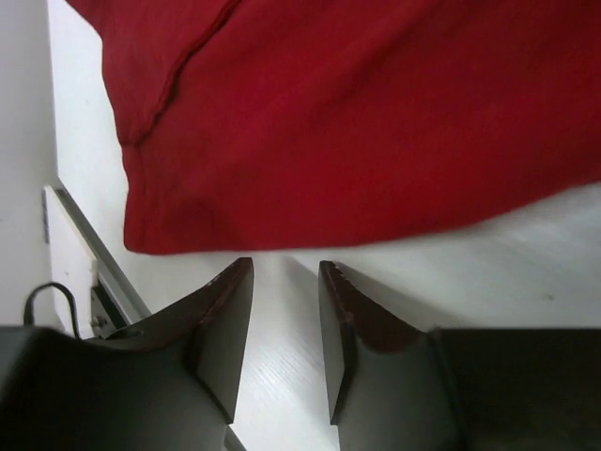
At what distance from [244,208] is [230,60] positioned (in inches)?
2.69

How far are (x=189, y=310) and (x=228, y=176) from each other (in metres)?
0.10

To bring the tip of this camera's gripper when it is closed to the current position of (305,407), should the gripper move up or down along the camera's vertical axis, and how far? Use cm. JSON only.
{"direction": "down", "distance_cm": 6.8}

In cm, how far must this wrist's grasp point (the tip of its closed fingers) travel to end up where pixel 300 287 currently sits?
1.8

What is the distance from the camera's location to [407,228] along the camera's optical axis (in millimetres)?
117

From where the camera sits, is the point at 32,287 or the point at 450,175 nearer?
the point at 450,175

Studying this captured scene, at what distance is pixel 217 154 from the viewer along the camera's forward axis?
186mm

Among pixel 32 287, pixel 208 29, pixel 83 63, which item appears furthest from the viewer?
pixel 32 287

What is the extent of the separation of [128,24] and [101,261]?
9.88 inches

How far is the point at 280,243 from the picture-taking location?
0.543 feet

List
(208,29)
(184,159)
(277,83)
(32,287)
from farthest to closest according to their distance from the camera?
(32,287)
(184,159)
(208,29)
(277,83)

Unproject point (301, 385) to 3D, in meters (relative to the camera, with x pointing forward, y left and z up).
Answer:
(0.176, -0.001, -0.074)

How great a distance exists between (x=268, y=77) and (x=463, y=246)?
0.10 metres

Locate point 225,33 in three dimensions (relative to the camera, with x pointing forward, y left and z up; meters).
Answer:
(0.164, 0.034, 0.089)

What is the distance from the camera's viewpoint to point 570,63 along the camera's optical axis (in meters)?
0.08

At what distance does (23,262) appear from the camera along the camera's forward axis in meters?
0.56

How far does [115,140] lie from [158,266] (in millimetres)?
114

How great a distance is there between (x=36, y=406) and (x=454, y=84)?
107 millimetres

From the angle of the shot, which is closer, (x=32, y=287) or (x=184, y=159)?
(x=184, y=159)

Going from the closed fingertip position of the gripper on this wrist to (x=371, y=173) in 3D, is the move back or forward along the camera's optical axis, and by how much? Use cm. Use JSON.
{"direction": "back", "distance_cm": 2.6}

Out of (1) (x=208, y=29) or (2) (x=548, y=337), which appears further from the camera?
(1) (x=208, y=29)

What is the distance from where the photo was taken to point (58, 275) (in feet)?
1.77

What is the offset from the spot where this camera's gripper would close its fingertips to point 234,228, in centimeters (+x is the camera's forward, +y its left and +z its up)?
(4.0, 2.8, 1.8)

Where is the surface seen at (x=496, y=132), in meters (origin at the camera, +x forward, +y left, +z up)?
(0.092, -0.049, 0.025)

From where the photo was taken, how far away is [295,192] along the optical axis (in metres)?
0.15

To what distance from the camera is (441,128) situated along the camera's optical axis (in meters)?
0.10

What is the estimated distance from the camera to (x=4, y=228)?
52.0 cm
